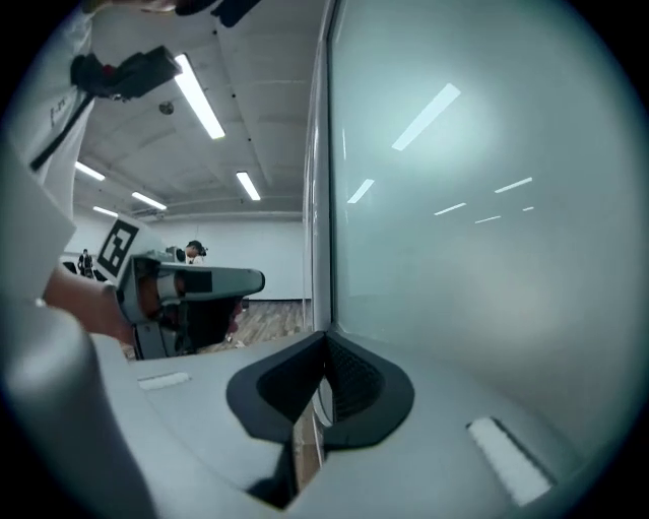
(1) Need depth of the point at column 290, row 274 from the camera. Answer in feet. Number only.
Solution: 14.0
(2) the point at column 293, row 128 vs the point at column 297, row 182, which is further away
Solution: point at column 297, row 182
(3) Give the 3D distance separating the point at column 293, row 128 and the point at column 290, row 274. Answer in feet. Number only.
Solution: 11.5
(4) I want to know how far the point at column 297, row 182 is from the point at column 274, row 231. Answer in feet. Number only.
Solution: 4.9
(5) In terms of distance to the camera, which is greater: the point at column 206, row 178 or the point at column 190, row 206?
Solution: point at column 190, row 206
